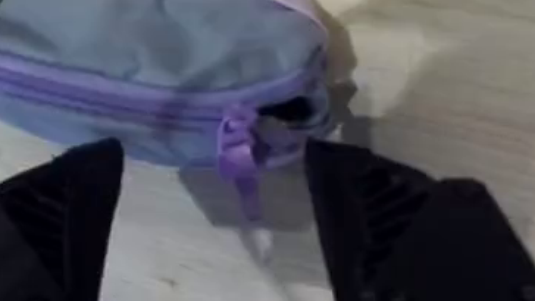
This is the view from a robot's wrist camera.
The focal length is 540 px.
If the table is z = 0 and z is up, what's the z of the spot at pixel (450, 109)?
0.0 cm

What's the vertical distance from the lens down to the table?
26.2 cm

